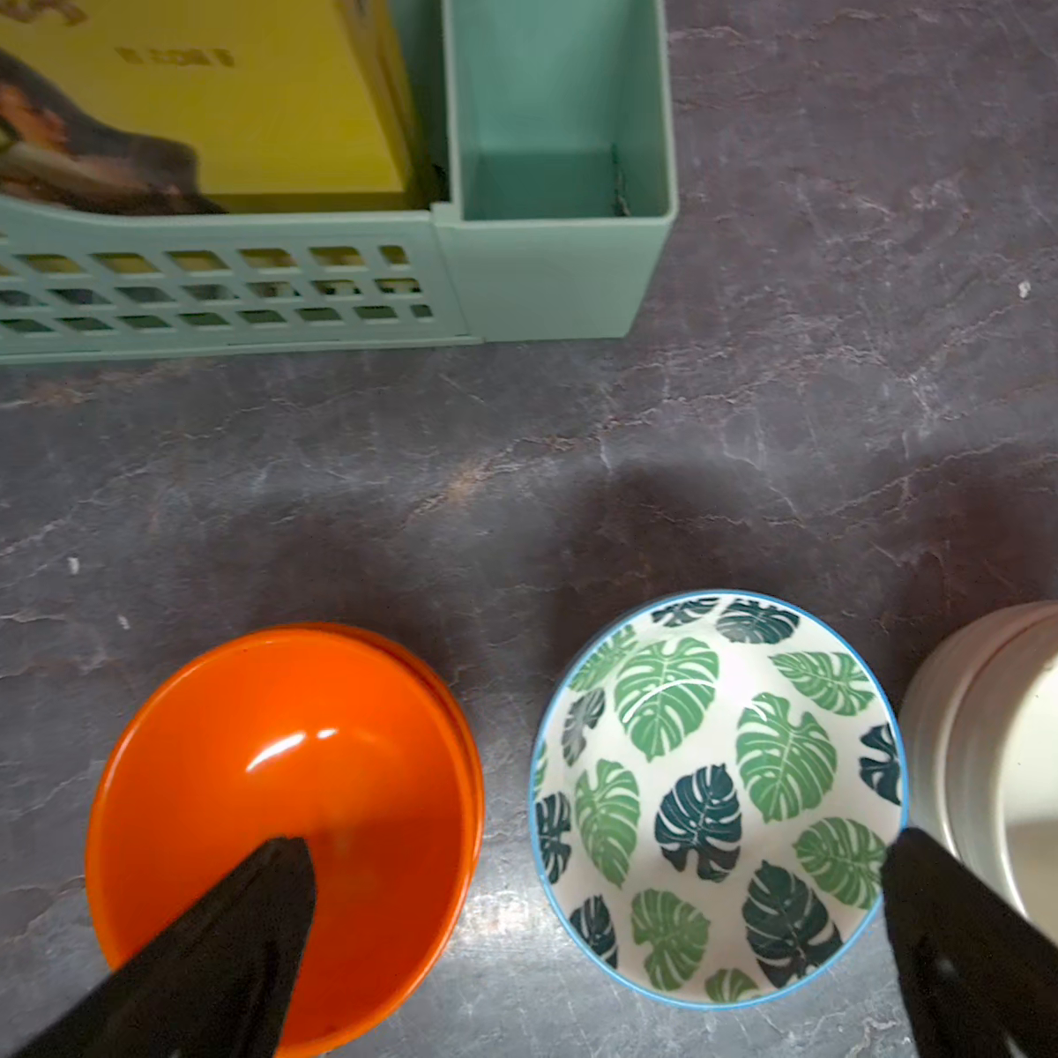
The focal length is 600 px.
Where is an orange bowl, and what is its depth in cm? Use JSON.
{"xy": [303, 733], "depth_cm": 21.1}
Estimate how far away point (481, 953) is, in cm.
24.2
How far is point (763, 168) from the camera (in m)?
0.270
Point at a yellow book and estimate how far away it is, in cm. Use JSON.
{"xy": [85, 104], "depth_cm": 14.1}
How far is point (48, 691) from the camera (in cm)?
23.3
